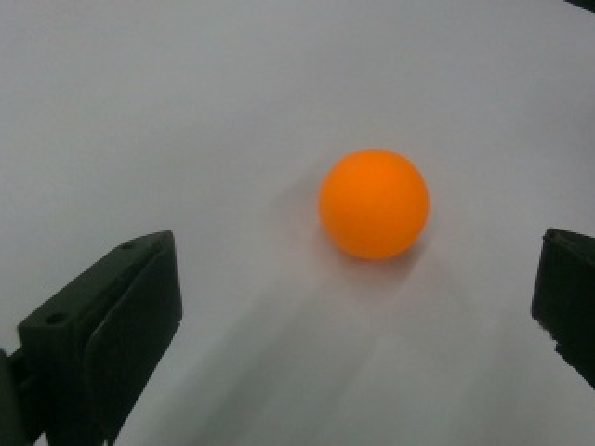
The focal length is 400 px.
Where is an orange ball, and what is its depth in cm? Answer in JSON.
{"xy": [374, 190], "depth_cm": 13.2}
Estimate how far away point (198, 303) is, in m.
0.139
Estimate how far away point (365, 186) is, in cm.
13.3
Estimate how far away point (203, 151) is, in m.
0.179
